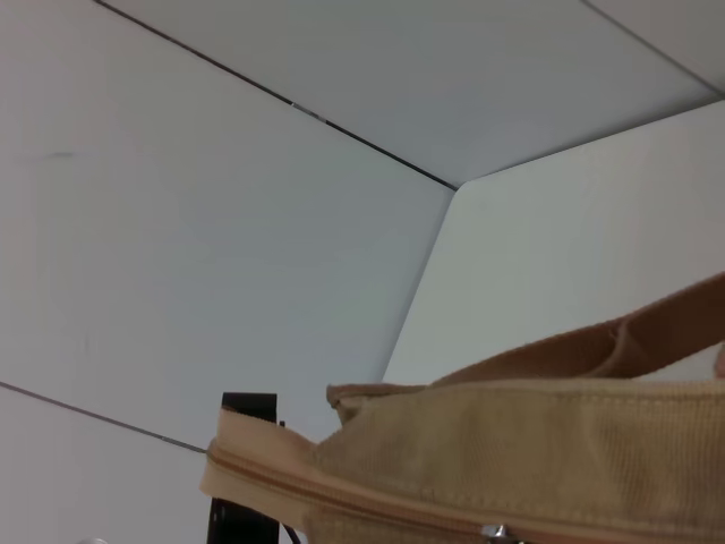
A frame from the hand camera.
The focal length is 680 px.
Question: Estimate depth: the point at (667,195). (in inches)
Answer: About 19.6in

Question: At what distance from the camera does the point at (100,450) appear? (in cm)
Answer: About 72.0cm

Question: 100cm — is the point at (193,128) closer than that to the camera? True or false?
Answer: True

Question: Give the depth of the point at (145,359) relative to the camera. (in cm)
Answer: About 73.6cm

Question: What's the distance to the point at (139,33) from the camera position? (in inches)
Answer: About 29.0in

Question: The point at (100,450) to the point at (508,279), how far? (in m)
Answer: About 0.454m

